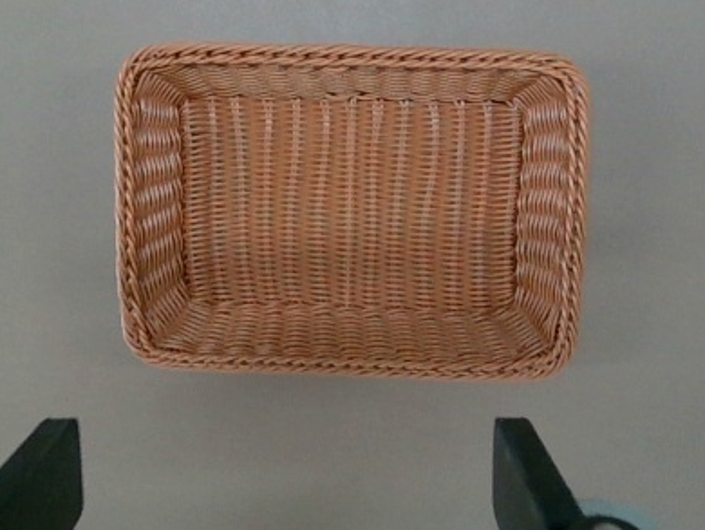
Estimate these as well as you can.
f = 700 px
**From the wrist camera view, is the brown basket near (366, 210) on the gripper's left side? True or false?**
false

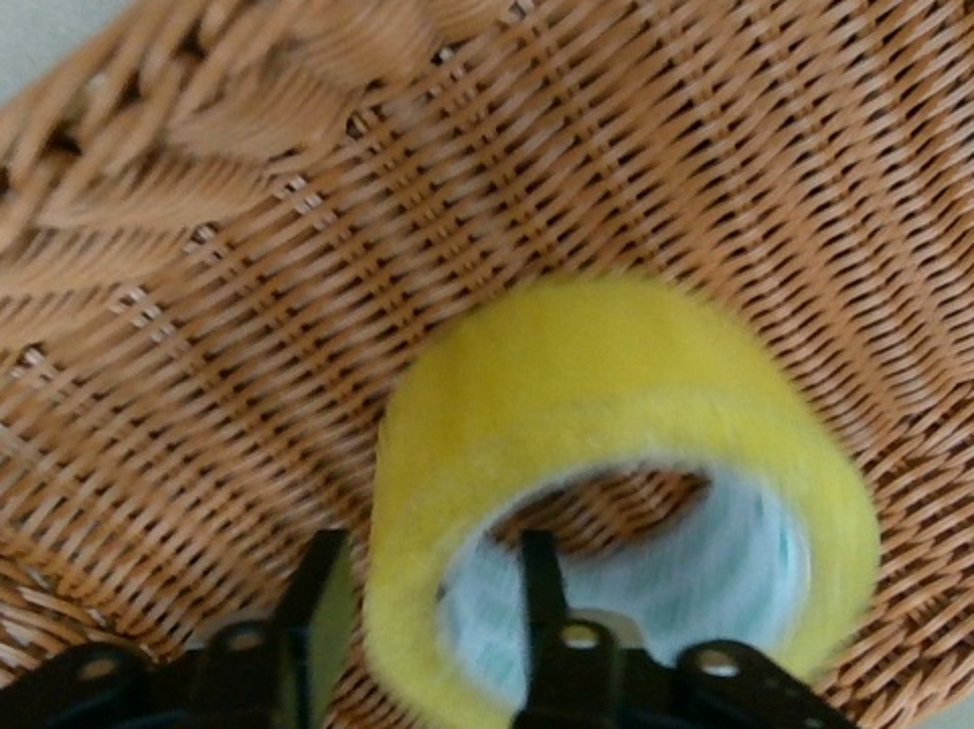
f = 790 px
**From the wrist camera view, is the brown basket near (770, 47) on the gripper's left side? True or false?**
false

